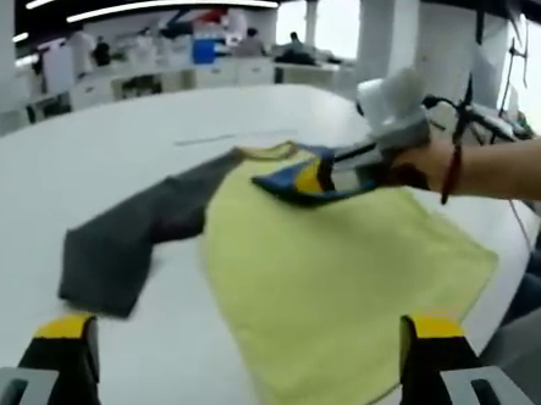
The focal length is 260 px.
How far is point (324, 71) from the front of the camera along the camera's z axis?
2562 millimetres

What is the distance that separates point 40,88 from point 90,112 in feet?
5.377

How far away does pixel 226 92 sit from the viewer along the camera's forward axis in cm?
101.7

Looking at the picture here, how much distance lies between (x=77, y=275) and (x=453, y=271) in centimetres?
43.8

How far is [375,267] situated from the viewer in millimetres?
265

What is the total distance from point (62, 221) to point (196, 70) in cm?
218.3

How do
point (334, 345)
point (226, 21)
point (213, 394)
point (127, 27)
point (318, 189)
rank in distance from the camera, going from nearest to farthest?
point (213, 394), point (334, 345), point (318, 189), point (127, 27), point (226, 21)

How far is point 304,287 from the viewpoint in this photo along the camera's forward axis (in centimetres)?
24.0

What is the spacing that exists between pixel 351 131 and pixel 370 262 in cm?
48.6

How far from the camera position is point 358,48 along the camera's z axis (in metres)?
3.904

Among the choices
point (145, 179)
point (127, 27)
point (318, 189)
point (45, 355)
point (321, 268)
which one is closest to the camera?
point (45, 355)

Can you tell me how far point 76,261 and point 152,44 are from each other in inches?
92.81

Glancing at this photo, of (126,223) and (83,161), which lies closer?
(126,223)

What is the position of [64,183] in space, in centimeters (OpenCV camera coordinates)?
(-38.7, -4.0, 37.5)

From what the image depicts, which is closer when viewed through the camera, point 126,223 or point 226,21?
point 126,223

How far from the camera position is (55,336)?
0.204ft

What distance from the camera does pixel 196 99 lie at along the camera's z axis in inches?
35.43

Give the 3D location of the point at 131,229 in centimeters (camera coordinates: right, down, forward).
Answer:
(-16.6, 3.2, 27.8)

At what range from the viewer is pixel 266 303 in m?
0.223

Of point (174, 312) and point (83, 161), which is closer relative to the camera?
point (174, 312)

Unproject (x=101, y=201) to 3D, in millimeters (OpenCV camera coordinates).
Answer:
(-256, -3, 336)

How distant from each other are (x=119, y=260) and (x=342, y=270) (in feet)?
0.783

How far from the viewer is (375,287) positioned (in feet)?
0.795
